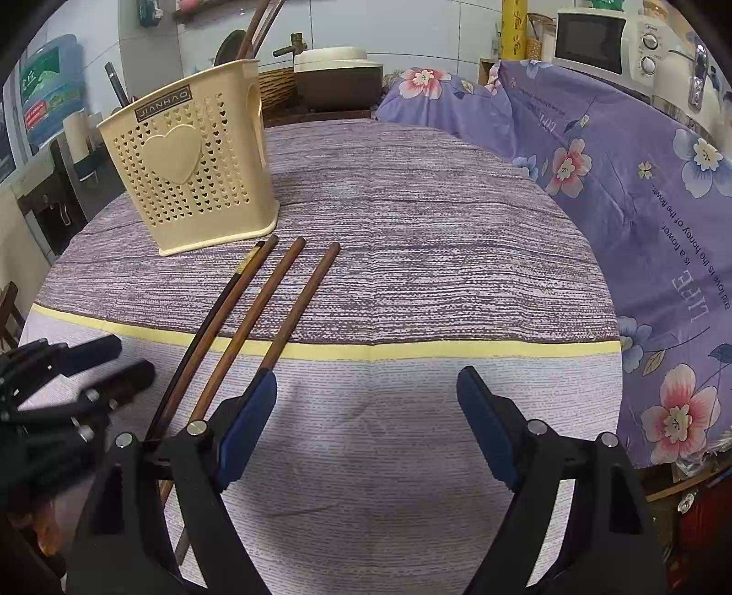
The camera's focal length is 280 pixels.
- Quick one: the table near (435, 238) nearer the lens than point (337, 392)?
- No
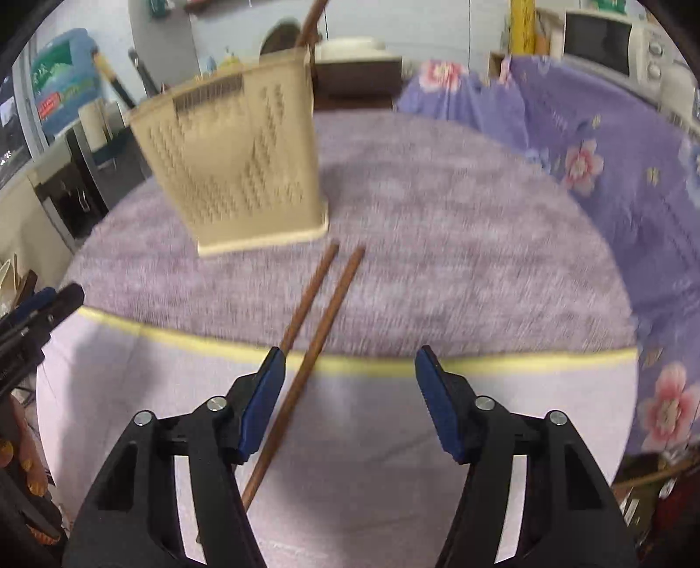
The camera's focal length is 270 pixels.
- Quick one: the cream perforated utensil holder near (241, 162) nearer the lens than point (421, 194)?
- Yes
